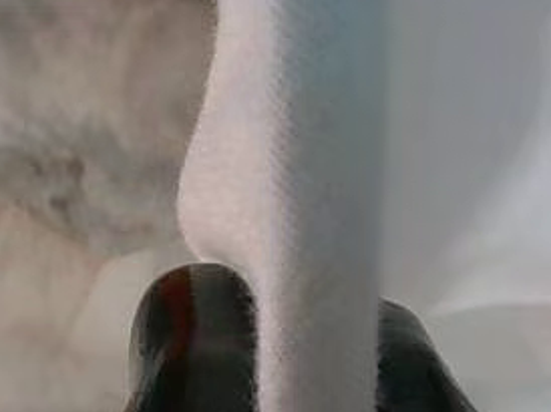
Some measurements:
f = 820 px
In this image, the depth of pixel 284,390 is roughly 6.1 centimeters.
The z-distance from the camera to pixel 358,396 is 6.2 centimeters.
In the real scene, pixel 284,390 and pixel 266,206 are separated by 1.4 centimeters, point to point.
